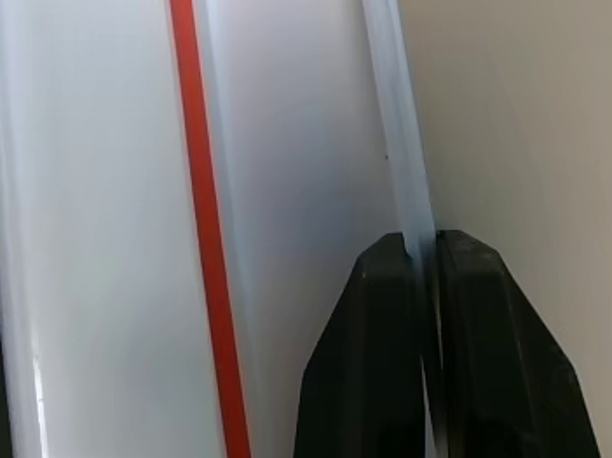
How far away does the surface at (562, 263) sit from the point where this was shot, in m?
0.117 m
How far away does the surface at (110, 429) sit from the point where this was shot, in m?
0.129 m
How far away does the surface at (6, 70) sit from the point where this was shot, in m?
0.143 m
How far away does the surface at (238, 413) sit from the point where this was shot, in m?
0.124 m
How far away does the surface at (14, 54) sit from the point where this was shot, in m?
0.143 m
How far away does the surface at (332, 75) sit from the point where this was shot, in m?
0.127 m
